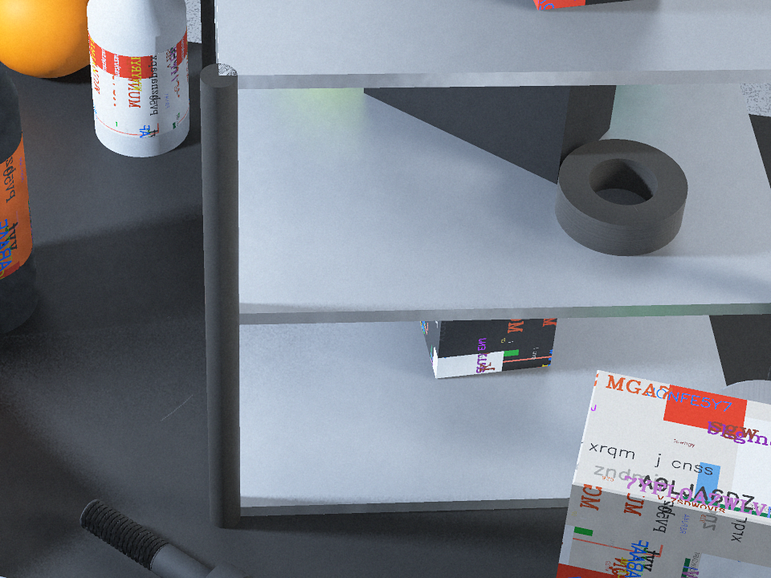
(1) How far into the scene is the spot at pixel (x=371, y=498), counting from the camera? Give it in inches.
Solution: 40.4 in
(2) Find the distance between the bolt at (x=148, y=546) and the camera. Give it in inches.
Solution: 38.6 in
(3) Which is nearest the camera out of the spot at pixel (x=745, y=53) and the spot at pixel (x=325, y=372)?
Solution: the spot at pixel (x=745, y=53)
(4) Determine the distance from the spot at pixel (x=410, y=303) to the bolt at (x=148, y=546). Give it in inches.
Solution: 6.9 in
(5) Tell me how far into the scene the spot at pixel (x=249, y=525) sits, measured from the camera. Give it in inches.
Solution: 40.2 in
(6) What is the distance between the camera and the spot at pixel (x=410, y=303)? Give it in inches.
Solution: 36.7 in
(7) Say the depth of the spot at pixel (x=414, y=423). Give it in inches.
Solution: 41.8 in
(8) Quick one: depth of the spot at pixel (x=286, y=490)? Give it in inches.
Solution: 40.5 in
